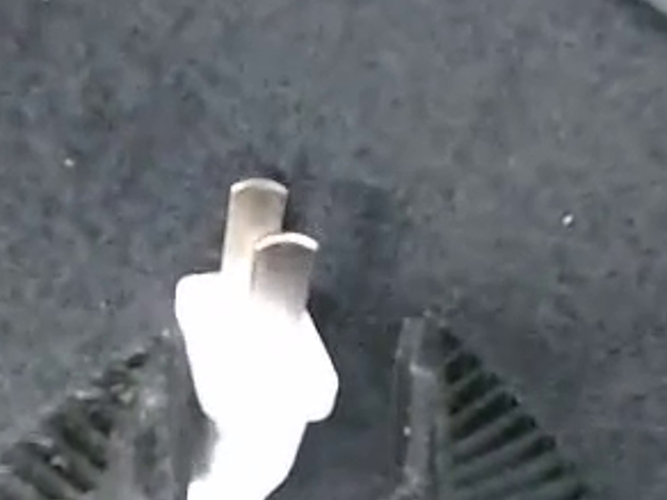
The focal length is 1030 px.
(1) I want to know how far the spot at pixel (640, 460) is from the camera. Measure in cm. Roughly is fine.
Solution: Approximately 13 cm.
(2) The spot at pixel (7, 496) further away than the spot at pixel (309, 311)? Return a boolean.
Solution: False
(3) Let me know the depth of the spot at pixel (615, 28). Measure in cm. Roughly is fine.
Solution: The depth is 11 cm.
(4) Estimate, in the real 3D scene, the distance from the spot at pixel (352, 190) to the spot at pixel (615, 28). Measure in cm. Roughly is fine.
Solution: Just about 3 cm.
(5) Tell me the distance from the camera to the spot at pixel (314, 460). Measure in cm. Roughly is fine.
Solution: Looks like 13 cm.
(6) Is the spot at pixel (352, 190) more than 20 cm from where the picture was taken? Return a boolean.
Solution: False
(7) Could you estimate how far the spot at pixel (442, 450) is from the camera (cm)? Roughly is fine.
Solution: Maybe 11 cm.
